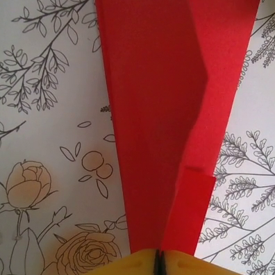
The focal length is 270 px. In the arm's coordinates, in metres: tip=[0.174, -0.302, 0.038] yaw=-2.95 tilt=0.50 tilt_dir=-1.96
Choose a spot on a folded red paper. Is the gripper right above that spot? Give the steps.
Folded red paper: at (153, 114)
Spot straight below the gripper: (145, 243)
Gap right in the image ≈ 0.003 m
Gap up in the image ≈ 0.053 m
Image right, in the arm's axes = (cos(yaw), sin(yaw)) = (cos(-2.95), sin(-2.95)) = (-0.982, -0.190)
Image up, in the arm's axes = (-sin(yaw), cos(yaw)) = (0.190, -0.982)
Move = gap right * image right + gap up * image up = 0.003 * (-0.982, -0.190) + 0.053 * (0.190, -0.982) = (0.007, -0.053) m
Goal = tip + move = (0.174, -0.302) + (0.007, -0.053) = (0.181, -0.355) m
Length of the move = sqrt(0.007^2 + (-0.053)^2) = 0.053 m
Lined up (within 0.02 m)? 0.053 >= 0.02, so no
